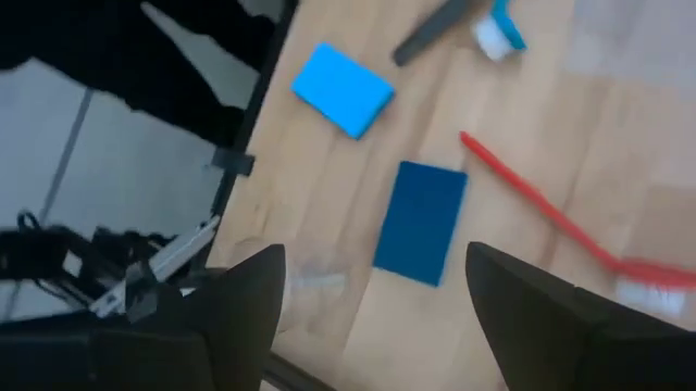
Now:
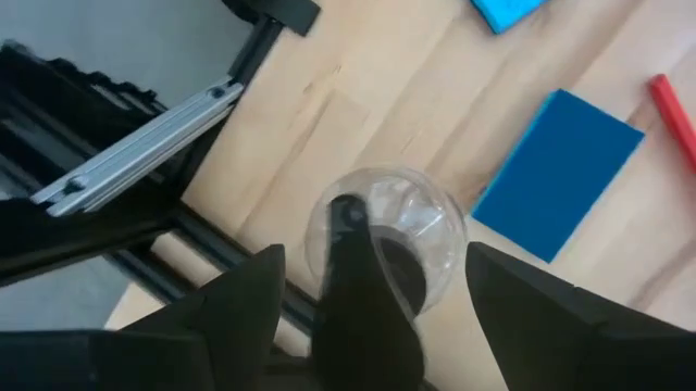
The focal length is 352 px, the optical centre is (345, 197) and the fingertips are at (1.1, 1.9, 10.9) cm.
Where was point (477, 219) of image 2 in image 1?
[378, 267]
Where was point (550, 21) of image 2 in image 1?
[390, 118]
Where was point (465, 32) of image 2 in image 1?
[342, 143]
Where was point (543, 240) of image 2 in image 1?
[426, 272]
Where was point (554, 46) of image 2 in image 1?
[396, 134]
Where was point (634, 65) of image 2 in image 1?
[451, 129]
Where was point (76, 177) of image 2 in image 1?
[113, 292]
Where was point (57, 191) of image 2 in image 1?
[102, 303]
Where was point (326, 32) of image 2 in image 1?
[261, 169]
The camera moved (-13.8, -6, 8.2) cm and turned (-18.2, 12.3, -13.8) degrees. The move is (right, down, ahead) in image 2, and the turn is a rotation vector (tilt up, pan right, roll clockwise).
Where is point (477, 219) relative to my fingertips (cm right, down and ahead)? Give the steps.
Same point in image 1: (378, 267)
Lens distortion: small
Without the rotation = (378, 267) rotated by (18.2, -12.3, 13.8) degrees = (298, 151)
Shift in x = 298 - 477 = -179 px
Pixels from centre = 298 - 345 = -47 px
Depth = (focal length * move right - pixels from centre * move ahead) / shift = (352 * (-13.8) - (-47) * 8.2) / (-179) = (-4857.6 - (-385.4)) / (-179) = -4472.2 / (-179) = 25.0 cm
Right of the camera = (x - centre x) * depth / focal length = (477 - 345) * 25.0 / 352 = 9.4 cm
Down from the camera = (y - centre y) * depth / focal length = (219 - 197) * 25.0 / 352 = 1.6 cm
Offset = (right, down, depth) - fingertips = (9.4, 1.6, 25.0) - (1.1, 1.9, 10.9) = (8.3, -0.3, 14.1) cm
Between the fingers? no
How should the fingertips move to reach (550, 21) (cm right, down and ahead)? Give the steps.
Same point in image 1: (390, 118)
Lens distortion: small
Without the rotation = (390, 118) rotated by (18.2, -12.3, 13.8) degrees = (349, -5)
Shift in x = 349 - 550 = -201 px
Pixels from centre = 349 - 345 = 4 px
Depth = (focal length * move right - pixels from centre * move ahead) / shift = (352 * (-13.8) - 4 * 8.2) / (-201) = (-4857.6 - 32.8) / (-201) = -4890.4 / (-201) = 24.3 cm
Right of the camera: about 14.4 cm
Down from the camera: about -12.4 cm
Offset = (right, down, depth) - fingertips = (14.4, -12.4, 24.3) - (1.1, 1.9, 10.9) = (13.3, -14.3, 13.4) cm
Between the fingers? no
